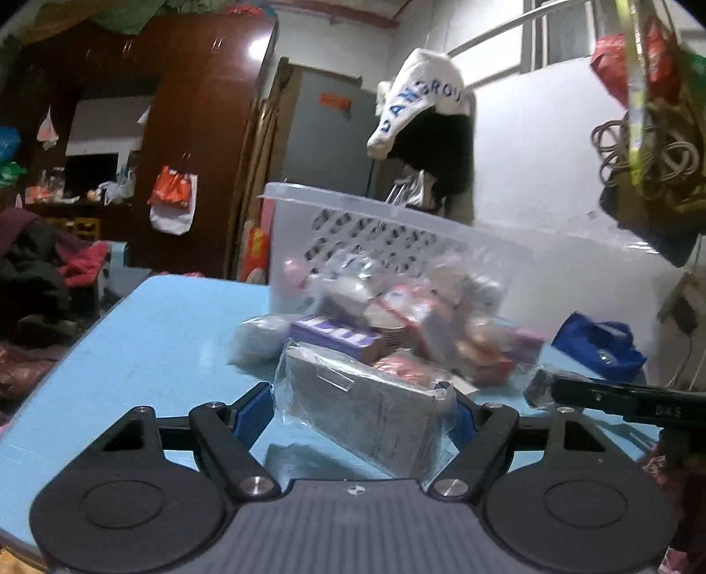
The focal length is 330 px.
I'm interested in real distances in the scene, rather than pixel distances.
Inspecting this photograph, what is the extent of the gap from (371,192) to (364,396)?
285.8 centimetres

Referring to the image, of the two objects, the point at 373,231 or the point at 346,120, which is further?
the point at 346,120

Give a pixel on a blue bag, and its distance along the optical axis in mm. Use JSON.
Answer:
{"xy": [600, 345], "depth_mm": 670}

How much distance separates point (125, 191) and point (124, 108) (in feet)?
3.240

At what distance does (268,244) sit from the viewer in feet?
8.416

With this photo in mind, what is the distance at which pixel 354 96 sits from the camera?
238.7 cm

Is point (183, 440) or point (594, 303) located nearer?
point (183, 440)

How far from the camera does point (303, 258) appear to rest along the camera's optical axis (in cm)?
28.5

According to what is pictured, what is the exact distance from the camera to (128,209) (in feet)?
6.397

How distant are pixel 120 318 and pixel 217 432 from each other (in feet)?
0.780

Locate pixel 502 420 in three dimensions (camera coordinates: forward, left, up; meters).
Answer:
(0.091, -0.046, -0.033)

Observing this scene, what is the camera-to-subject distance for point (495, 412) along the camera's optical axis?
0.100 m

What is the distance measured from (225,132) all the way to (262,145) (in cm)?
46.9

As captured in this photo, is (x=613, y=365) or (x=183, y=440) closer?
(x=183, y=440)

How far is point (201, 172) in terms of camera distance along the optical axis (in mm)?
2026

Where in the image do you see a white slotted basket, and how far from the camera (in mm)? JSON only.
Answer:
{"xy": [353, 201], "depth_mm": 263}

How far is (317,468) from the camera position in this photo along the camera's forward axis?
14.8cm

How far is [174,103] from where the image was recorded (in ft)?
5.836

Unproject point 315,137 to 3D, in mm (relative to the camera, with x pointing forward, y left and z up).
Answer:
(2430, 316, 1449)
